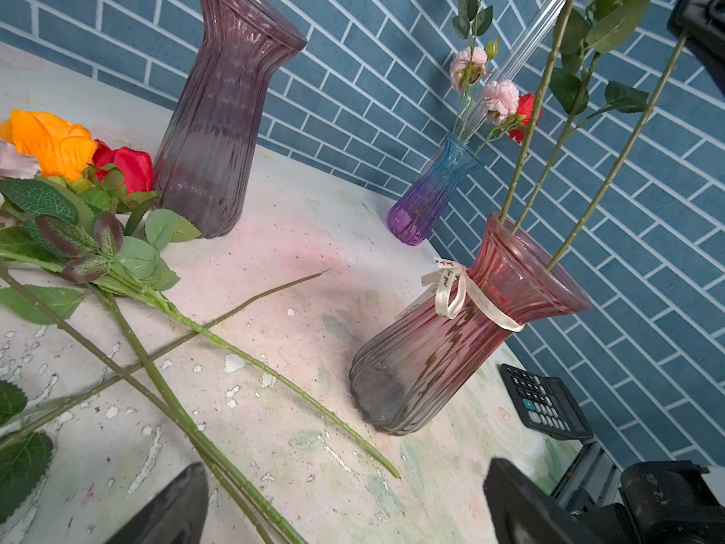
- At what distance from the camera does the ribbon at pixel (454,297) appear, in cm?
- 24.7 centimetres.
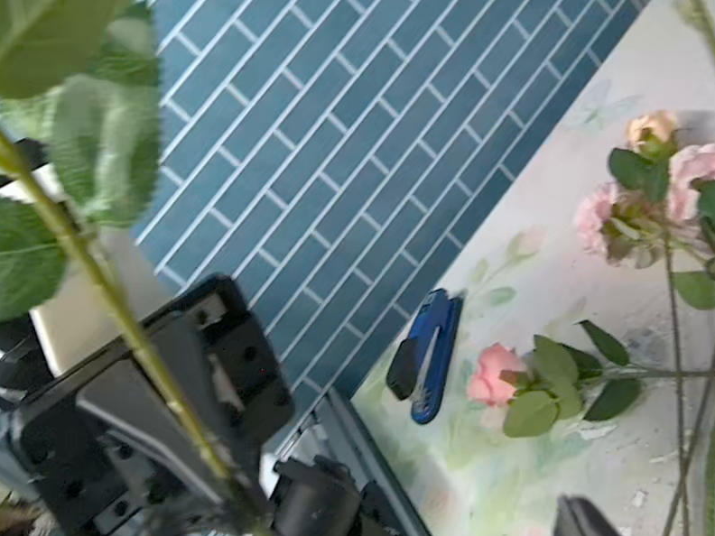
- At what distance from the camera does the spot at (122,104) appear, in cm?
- 14.1 centimetres.
